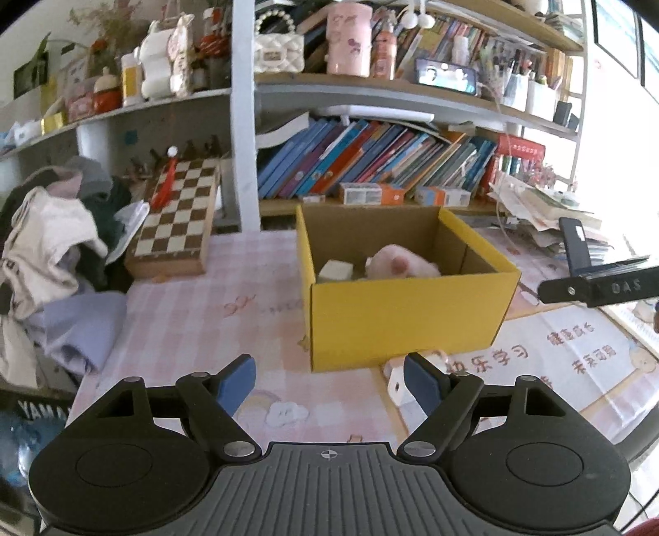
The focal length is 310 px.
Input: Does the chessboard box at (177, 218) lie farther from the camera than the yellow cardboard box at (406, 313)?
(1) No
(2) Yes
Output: 2
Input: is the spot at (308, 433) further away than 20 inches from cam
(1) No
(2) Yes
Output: 1
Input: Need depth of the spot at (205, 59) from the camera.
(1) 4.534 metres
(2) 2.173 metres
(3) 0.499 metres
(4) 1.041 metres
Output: 3
